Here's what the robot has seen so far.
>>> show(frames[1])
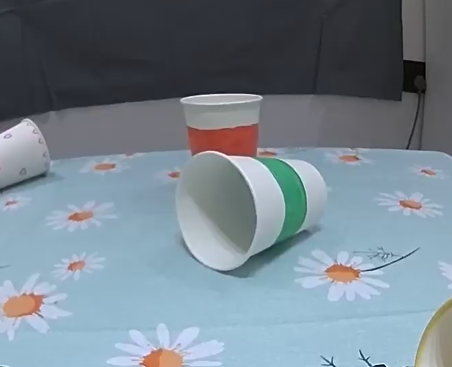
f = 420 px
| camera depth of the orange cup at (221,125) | 33.9 centimetres |
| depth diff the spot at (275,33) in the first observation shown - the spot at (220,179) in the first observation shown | 69.9 centimetres |
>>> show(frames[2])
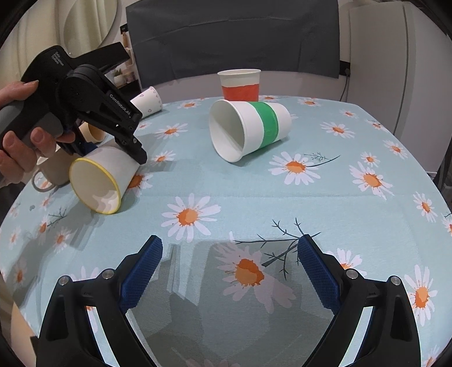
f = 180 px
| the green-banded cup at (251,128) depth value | 17.3 centimetres |
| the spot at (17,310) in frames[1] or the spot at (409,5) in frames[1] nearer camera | the spot at (17,310) in frames[1] |
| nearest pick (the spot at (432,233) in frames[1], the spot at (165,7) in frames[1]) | the spot at (432,233) in frames[1] |
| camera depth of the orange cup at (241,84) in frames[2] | 24.5 centimetres |
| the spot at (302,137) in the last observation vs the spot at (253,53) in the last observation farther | the spot at (253,53) in the last observation |
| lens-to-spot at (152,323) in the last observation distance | 9.0 centimetres |
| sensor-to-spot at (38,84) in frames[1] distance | 100.0 centimetres |
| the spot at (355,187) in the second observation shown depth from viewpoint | 16.4 centimetres |
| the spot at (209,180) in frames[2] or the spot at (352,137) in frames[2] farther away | the spot at (352,137) in frames[2] |
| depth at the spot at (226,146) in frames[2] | 23.4 centimetres |
